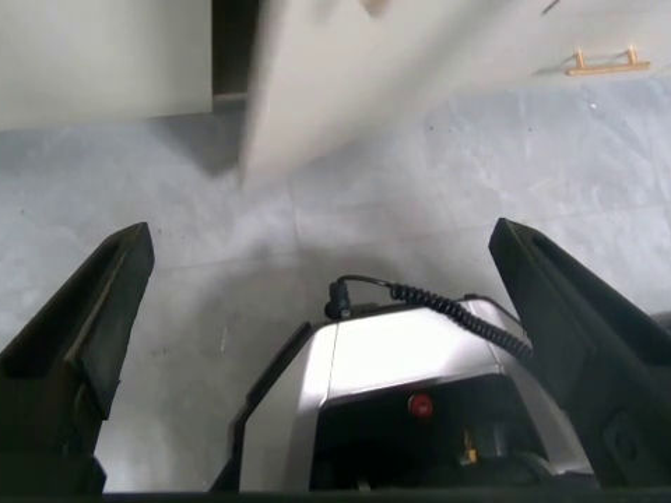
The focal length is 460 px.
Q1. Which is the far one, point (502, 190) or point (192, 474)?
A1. point (502, 190)

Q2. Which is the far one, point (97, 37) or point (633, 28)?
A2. point (633, 28)

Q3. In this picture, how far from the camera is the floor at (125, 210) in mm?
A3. 730mm

